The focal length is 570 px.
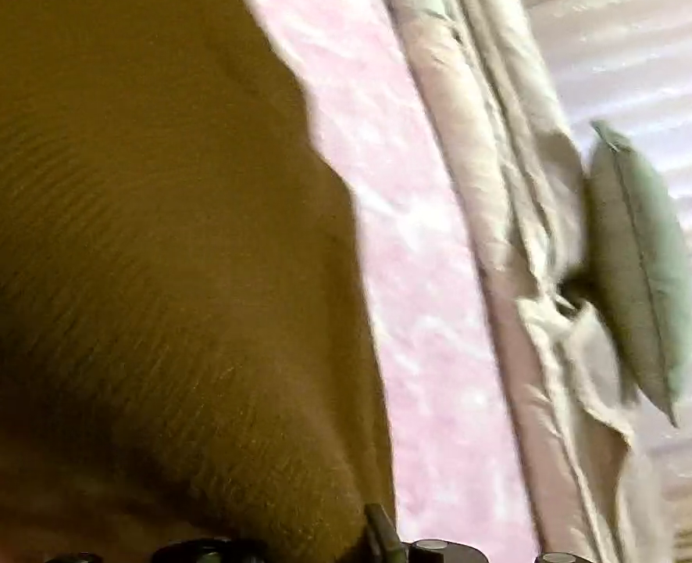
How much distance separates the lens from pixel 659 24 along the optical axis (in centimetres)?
140.2

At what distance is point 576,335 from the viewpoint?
669 mm

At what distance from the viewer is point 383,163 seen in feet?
1.684

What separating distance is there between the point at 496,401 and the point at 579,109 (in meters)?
1.235

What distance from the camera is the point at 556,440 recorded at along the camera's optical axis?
66.9cm

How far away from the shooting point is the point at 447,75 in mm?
700

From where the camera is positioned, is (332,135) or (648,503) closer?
(332,135)

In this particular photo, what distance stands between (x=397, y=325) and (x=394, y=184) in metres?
0.171

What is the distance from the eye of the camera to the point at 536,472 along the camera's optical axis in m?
0.685

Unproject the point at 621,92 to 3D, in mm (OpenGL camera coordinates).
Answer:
(798, 578, -1488)

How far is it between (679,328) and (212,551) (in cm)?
72.0

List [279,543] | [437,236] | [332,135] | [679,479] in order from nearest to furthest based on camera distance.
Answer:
[279,543], [332,135], [437,236], [679,479]

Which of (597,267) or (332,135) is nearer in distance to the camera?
(332,135)

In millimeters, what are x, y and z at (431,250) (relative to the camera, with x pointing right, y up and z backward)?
(83, 31, -558)

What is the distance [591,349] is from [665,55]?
1.232 m

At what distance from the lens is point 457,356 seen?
1.727 ft

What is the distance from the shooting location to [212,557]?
0.085 metres

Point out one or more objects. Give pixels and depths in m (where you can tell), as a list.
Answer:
- pink bedspread (421,277): 0.505 m
- brown sweater (30,191)
